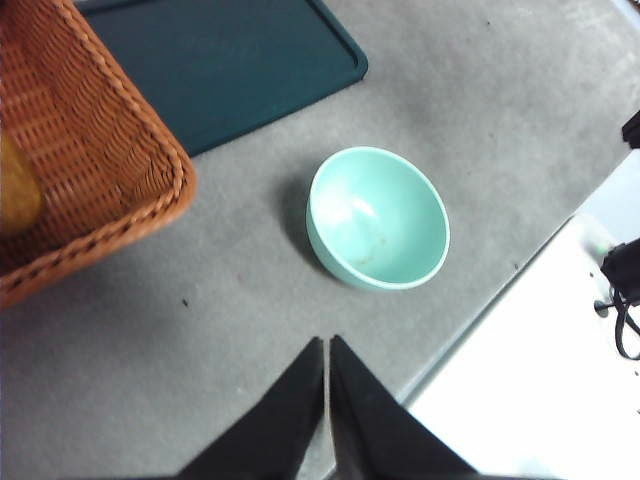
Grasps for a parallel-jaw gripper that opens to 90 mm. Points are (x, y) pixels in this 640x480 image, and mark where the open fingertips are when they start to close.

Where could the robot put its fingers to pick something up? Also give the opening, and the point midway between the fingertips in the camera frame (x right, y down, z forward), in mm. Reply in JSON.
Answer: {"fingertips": [[302, 280], [337, 247]], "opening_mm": 44, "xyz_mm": [-6, 18, 358]}

